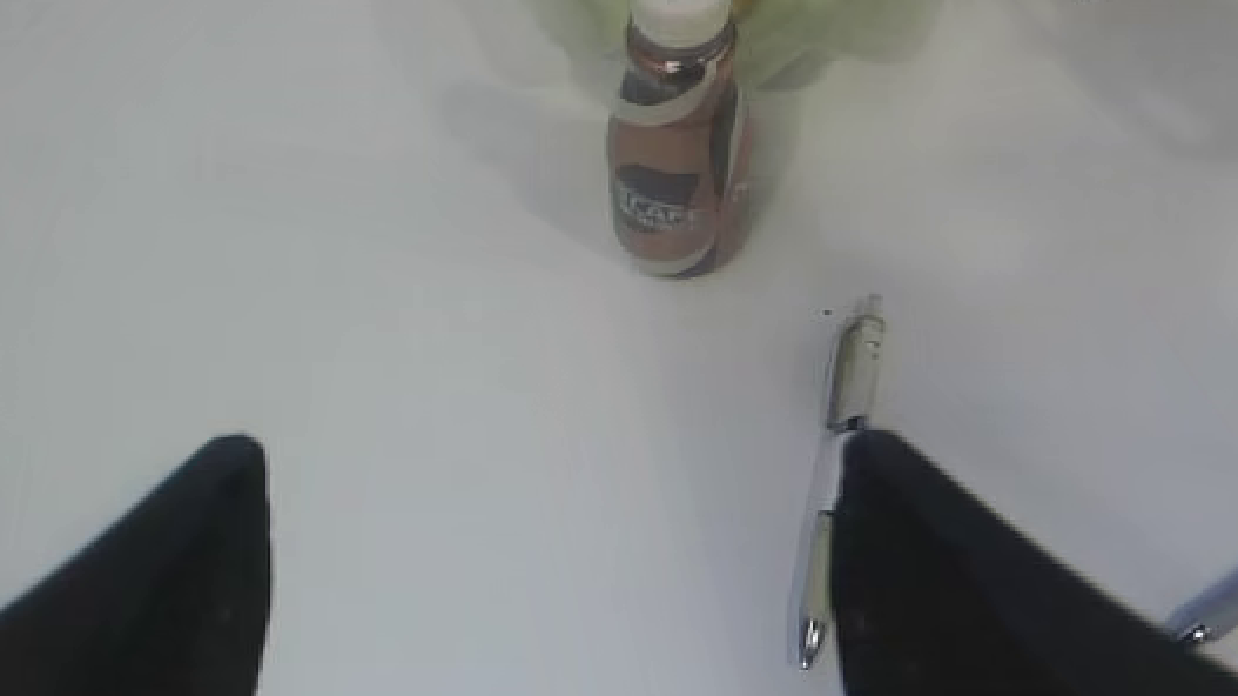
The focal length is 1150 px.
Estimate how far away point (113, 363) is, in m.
0.501
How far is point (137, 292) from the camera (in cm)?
51.8
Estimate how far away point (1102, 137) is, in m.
0.502
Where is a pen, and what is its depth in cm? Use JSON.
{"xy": [858, 349], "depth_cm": 45.8}
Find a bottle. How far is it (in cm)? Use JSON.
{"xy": [680, 137], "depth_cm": 40.5}
